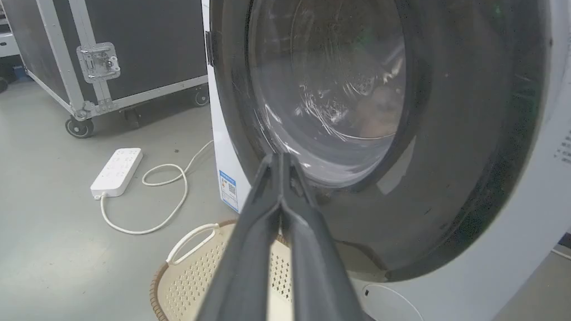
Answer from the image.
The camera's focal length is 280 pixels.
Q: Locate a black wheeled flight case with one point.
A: column 141, row 14
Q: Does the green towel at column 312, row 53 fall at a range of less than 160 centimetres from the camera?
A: Can't see any green towel.
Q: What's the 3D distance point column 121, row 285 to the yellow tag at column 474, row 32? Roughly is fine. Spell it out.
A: No yellow tag in view.
